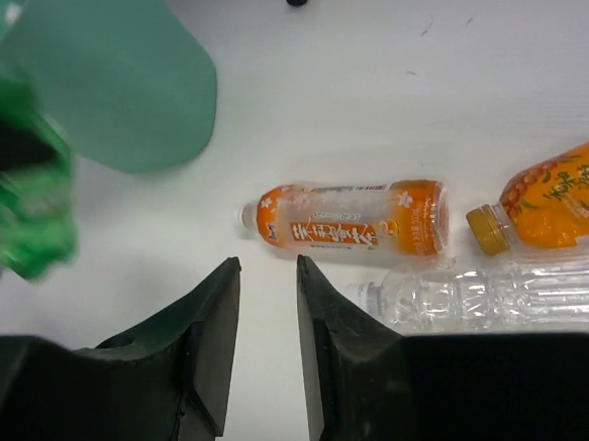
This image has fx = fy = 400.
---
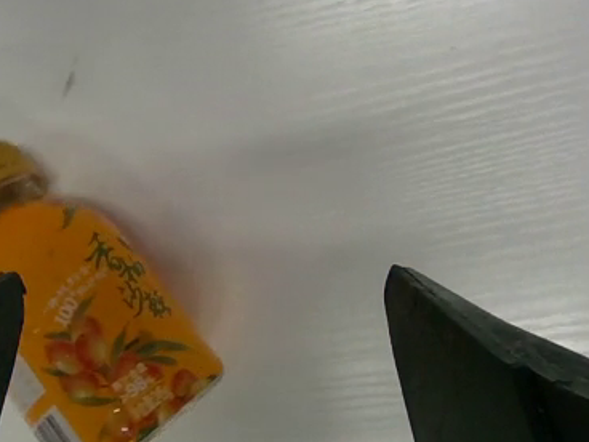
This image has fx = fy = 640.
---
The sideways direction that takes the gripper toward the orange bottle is left.
